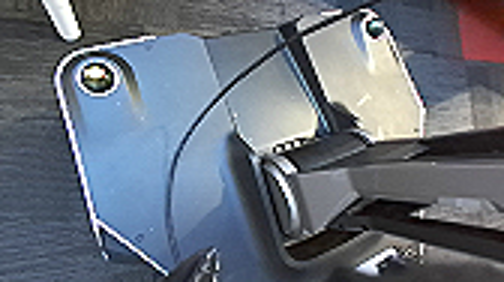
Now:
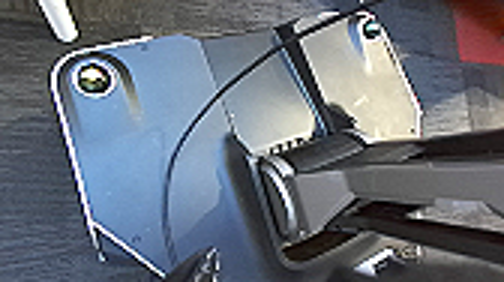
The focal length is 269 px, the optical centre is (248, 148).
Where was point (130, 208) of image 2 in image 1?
[134, 207]
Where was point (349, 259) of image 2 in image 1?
[350, 259]
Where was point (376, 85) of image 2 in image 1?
[379, 84]
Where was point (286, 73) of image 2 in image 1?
[289, 72]
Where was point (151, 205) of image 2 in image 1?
[154, 204]
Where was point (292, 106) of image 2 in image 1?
[295, 105]
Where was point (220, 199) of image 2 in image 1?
[223, 198]
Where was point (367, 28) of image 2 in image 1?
[370, 26]
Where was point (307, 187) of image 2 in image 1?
[310, 185]
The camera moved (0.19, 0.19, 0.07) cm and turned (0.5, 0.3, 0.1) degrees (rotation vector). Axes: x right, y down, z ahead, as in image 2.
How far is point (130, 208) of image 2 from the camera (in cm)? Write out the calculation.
Same point in image 1: (134, 207)
Lens distortion: small
Corrected for the turn = (134, 207) rotated by (-0.5, -0.3, -0.1) degrees = (132, 210)
Shift in x = 132 - 130 = 2 px, too small to triangulate
Depth by eye ≈ 36.0 cm
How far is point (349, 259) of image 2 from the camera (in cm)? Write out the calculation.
Same point in image 1: (350, 259)
Lens distortion: small
Corrected for the turn = (350, 259) rotated by (-0.5, -0.3, -0.1) degrees = (349, 261)
Shift in y = 261 - 259 = 2 px, too small to triangulate
Depth by eye ≈ 44.0 cm
